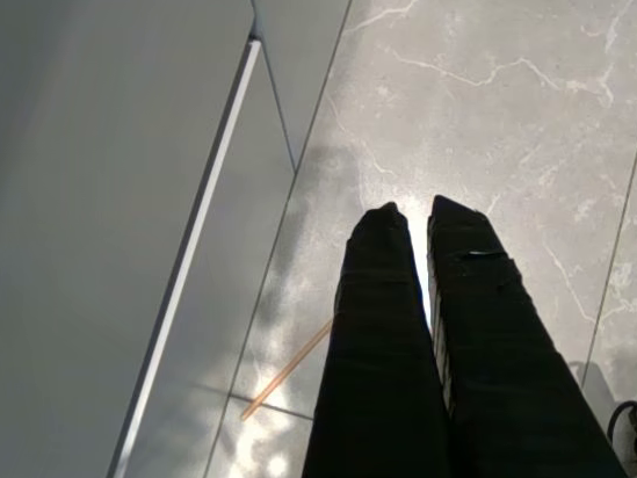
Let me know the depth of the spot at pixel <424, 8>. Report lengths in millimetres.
917 millimetres
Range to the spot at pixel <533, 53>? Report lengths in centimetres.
90.6 centimetres
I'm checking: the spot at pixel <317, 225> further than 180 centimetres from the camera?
no
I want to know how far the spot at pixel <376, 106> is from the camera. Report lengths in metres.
0.900 metres
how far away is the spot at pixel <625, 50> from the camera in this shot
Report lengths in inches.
35.5 inches
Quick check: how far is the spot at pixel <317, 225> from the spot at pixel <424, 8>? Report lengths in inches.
11.6 inches
